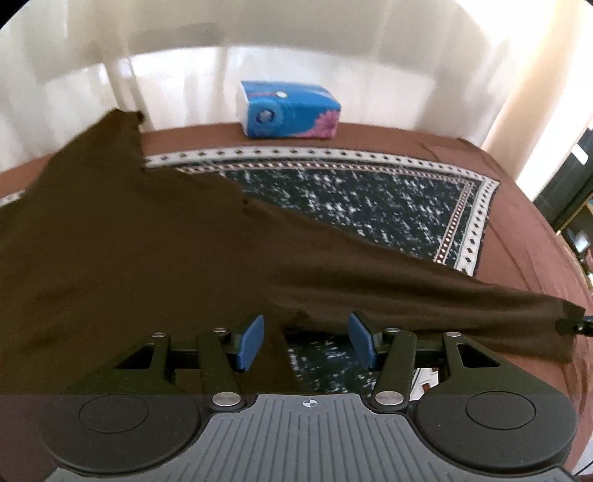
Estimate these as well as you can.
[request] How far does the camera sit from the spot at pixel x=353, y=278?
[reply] 23.9 centimeters
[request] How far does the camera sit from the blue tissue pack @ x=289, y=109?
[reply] 32.3 centimeters
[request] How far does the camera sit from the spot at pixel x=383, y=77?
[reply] 40.0 centimeters
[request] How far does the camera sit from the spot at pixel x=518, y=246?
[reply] 34.0 centimeters
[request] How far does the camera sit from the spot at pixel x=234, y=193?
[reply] 27.0 centimeters
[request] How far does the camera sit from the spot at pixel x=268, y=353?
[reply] 17.6 centimeters
